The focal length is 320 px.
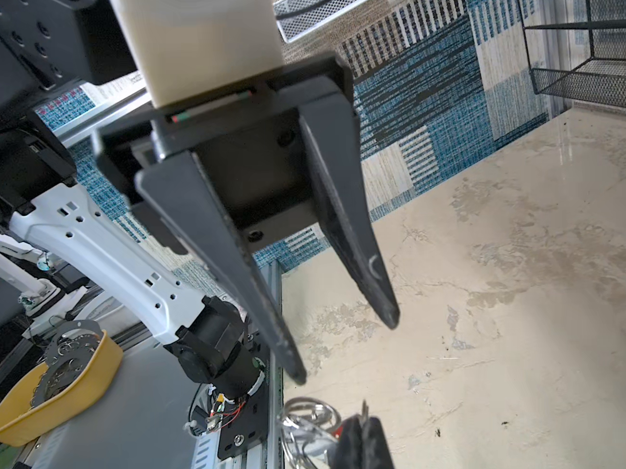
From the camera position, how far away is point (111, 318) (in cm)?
88.1

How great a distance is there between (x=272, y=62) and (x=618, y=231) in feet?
1.527

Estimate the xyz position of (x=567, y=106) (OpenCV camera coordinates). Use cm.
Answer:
(55.1, -26.1, 64.3)

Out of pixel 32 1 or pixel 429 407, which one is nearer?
pixel 32 1

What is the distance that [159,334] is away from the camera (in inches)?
16.43

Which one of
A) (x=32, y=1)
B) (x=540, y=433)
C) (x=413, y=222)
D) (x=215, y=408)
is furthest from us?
(x=413, y=222)

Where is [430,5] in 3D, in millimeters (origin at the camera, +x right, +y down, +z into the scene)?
(220, -398, 595)

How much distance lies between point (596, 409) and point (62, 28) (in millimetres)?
444

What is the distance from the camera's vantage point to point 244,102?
0.128m

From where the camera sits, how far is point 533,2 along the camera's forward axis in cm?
59.8

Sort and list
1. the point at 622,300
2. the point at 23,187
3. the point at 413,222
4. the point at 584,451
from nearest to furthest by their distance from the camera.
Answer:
the point at 584,451, the point at 622,300, the point at 23,187, the point at 413,222

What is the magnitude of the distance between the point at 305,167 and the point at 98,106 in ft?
2.063

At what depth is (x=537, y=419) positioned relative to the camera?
267 millimetres

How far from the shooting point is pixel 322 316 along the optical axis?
54.9 centimetres

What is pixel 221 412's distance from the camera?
0.483 metres

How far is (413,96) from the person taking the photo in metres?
0.661

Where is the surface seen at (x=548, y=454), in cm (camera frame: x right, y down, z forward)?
(20.2, 17.8, 24.5)

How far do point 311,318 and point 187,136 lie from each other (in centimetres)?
47.4

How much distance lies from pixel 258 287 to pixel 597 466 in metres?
0.312

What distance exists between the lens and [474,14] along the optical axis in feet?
1.981

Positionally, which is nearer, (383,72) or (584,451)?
(584,451)

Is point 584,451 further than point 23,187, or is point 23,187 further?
point 23,187

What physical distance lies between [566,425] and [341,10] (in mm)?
607
